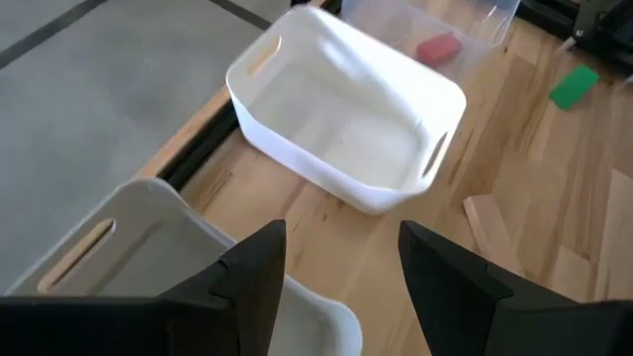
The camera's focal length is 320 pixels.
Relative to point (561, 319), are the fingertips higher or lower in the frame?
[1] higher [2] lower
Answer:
1
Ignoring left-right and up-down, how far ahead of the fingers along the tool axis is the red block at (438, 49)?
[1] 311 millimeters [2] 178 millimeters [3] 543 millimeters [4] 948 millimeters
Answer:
1
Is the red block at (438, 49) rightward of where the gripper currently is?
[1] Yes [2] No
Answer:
1
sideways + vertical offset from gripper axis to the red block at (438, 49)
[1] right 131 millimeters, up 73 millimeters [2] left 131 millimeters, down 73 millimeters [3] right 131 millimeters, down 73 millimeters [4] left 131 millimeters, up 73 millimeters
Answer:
1
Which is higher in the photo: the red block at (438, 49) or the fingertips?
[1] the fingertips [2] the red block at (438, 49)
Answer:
2
